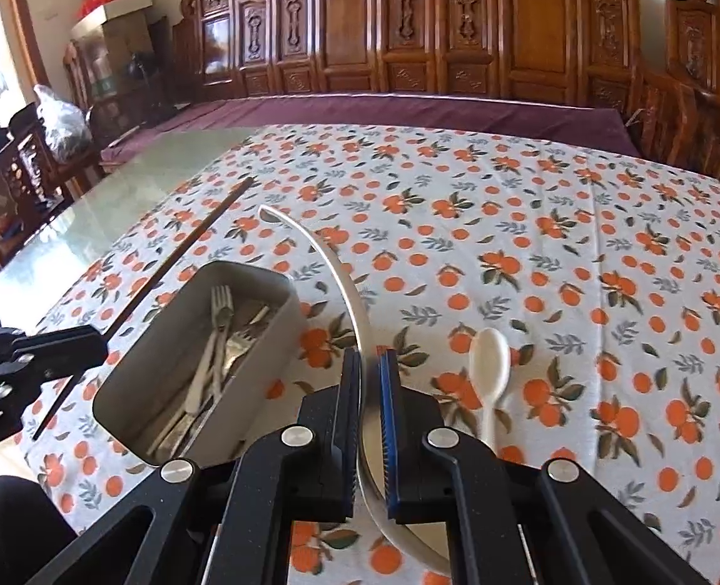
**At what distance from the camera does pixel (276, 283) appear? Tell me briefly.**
36.7 centimeters, roughly.

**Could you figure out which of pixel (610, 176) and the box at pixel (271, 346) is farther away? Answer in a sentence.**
Pixel (610, 176), it's more distant.

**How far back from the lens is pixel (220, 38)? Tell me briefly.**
About 145.1 centimeters.

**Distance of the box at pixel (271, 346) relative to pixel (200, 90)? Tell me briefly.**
185.6 centimeters or so.

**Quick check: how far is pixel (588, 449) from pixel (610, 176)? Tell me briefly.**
About 45.6 centimeters apart.

